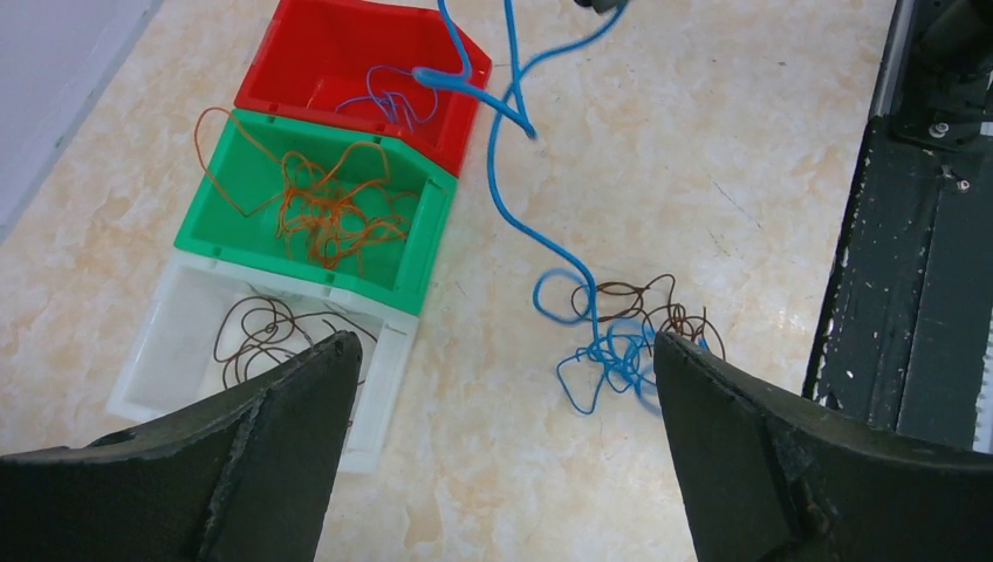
Operator question: is the white bin at (170, 374) to the gripper's left in this view? (yes/no)
Yes
Determine if the end effector, advanced 0.075 meters along its pointing direction, would still be short of the white bin at (170, 374). (yes/no)
Yes
